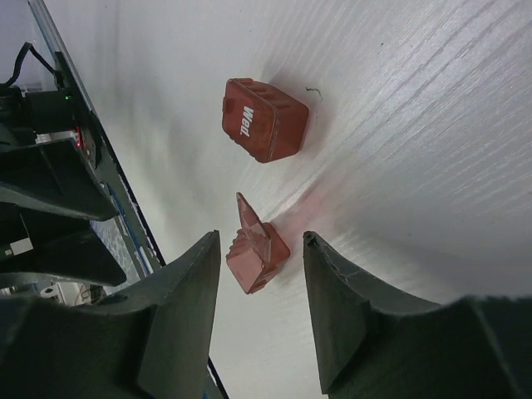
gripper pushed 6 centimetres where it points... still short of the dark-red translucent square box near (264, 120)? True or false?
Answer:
False.
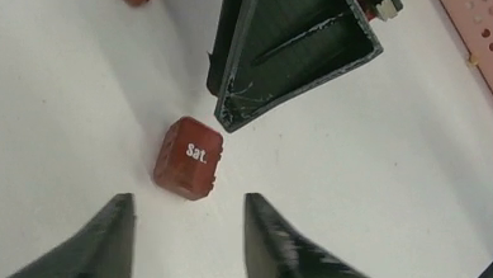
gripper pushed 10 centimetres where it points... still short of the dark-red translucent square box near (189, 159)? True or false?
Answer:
False.
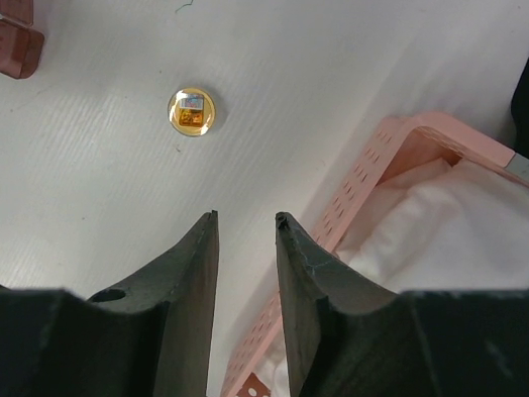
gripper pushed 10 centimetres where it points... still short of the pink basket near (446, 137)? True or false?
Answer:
False.
